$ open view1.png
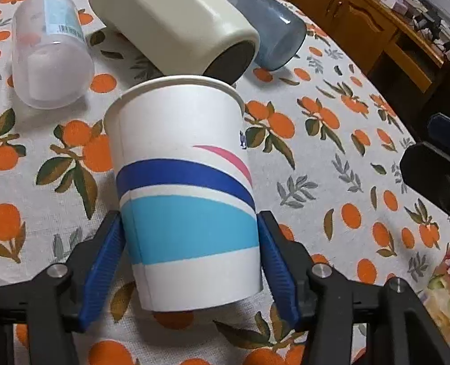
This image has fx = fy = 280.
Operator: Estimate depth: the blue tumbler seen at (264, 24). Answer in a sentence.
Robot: The blue tumbler seen at (264, 24) lies at roughly 8.2 inches from the camera.
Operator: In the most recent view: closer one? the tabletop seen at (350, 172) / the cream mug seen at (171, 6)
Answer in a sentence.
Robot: The nearer to the camera, of the tabletop seen at (350, 172) and the cream mug seen at (171, 6), is the cream mug.
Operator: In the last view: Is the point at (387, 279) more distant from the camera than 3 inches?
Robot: Yep
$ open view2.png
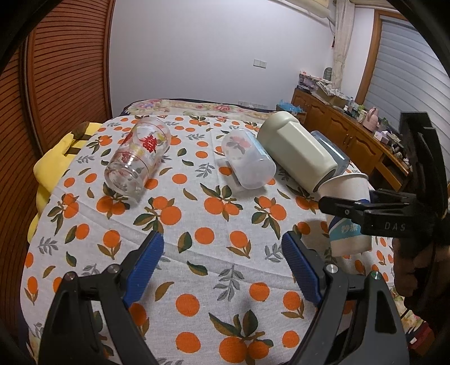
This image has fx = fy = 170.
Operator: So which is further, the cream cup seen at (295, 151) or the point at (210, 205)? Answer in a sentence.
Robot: Measured from the camera, the farther of the cream cup seen at (295, 151) and the point at (210, 205) is the cream cup seen at (295, 151).
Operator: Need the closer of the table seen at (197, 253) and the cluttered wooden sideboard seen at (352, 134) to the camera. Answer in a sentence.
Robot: Of the table seen at (197, 253) and the cluttered wooden sideboard seen at (352, 134), the shallower in depth is the table.
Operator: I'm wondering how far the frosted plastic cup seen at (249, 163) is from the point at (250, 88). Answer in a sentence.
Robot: Measured point to point, the point at (250, 88) and the frosted plastic cup seen at (249, 163) are 83.9 inches apart.
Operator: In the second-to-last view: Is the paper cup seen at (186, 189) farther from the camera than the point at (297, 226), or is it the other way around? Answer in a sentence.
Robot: Comparing the paper cup seen at (186, 189) with the point at (297, 226), the object at greater depth is the point at (297, 226).
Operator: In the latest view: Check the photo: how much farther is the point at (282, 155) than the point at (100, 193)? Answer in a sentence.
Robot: The depth of the point at (282, 155) exceeds that of the point at (100, 193) by 3.1 inches.
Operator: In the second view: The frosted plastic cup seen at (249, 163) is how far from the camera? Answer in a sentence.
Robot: The camera's distance to the frosted plastic cup seen at (249, 163) comes out to 8.4 inches.
